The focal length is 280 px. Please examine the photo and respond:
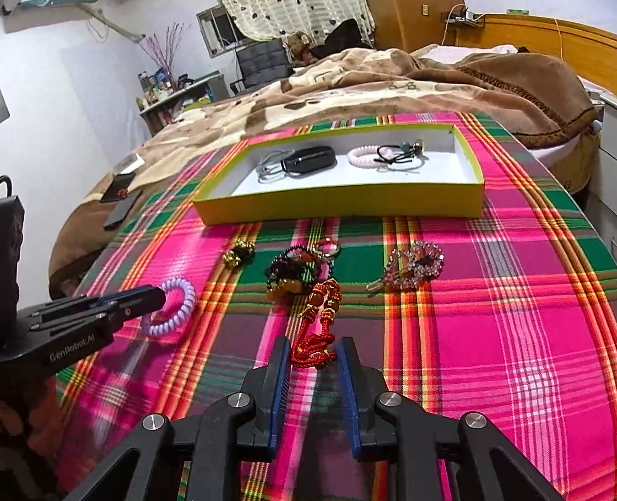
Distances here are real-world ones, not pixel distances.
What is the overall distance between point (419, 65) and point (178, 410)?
1558 mm

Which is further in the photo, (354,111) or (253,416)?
(354,111)

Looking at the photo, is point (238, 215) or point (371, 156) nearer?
point (238, 215)

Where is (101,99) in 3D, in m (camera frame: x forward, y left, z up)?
(1.528, 1.610, 1.231)

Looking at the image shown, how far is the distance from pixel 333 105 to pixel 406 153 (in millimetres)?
575

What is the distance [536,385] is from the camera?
9.9cm

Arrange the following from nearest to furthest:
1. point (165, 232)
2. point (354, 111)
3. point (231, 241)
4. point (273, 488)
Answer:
point (273, 488), point (231, 241), point (165, 232), point (354, 111)

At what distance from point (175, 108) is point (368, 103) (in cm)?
221.1

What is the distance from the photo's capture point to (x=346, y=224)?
238mm

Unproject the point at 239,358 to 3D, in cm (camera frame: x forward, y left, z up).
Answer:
(16.4, 4.4, -6.7)

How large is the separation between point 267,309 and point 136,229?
0.292 metres

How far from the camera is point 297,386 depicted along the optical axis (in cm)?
14.2

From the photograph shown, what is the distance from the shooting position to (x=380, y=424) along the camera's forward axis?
0.209ft

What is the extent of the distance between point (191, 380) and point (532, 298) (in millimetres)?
229

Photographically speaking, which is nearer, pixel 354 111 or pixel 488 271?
pixel 488 271

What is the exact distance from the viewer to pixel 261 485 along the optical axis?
0.331 ft

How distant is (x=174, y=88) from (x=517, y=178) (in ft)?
9.298

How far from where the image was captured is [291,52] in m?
2.077

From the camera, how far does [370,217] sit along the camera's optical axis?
9.32 inches

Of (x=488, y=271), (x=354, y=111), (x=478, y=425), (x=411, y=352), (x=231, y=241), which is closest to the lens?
(x=478, y=425)

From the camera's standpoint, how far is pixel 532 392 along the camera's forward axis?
3.85 inches

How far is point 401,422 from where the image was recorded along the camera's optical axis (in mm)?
60

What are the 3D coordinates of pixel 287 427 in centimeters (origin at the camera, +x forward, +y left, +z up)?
(12.5, 1.1, -9.1)
